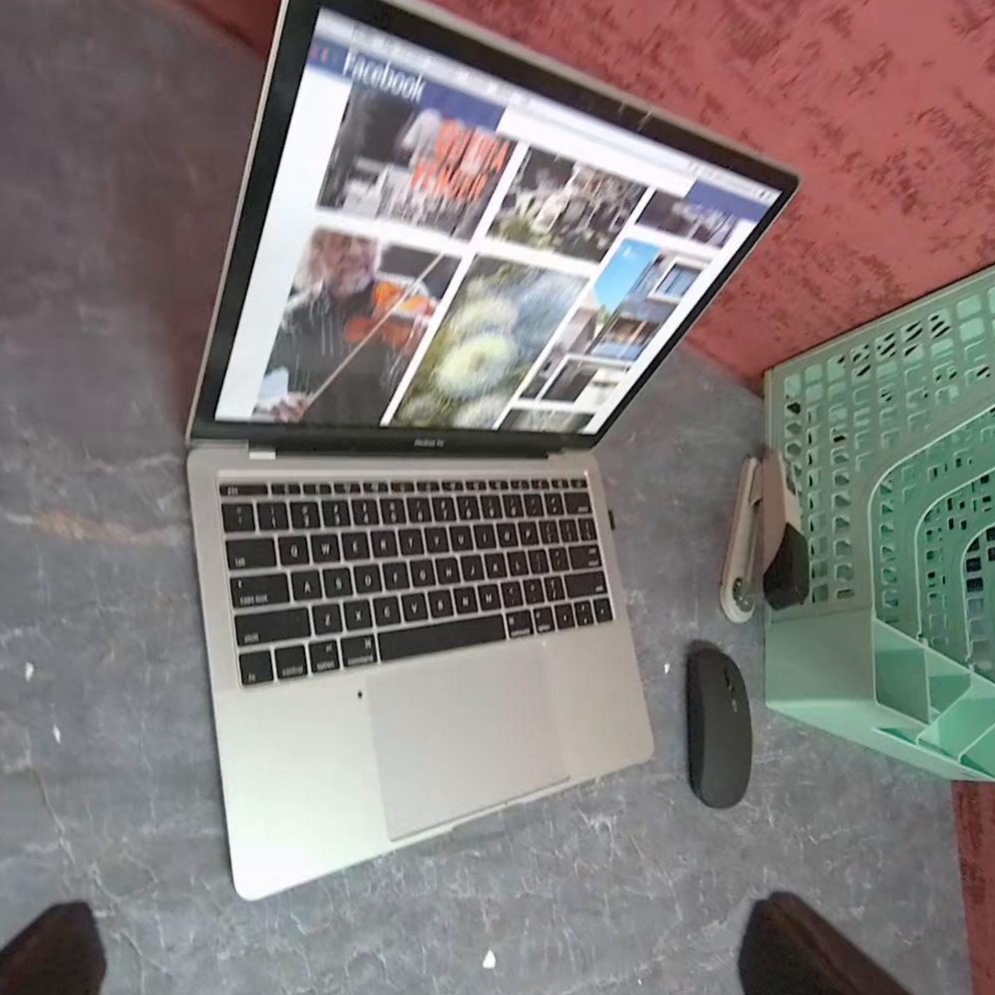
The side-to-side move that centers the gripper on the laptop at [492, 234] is 3.3cm right.
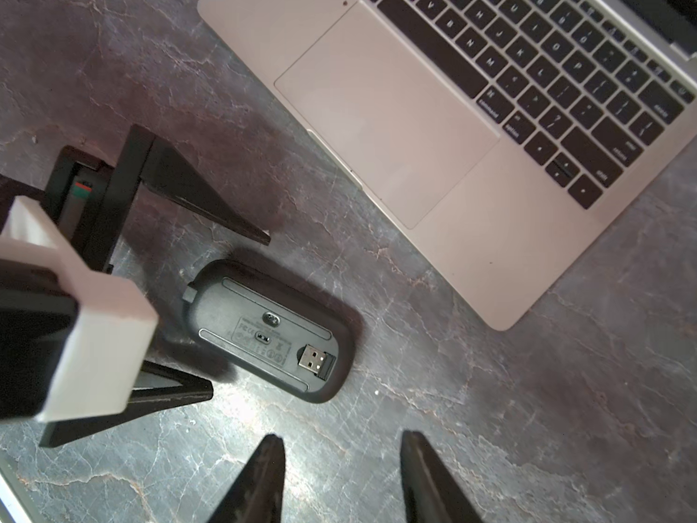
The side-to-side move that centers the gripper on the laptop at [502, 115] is 10.7cm right.
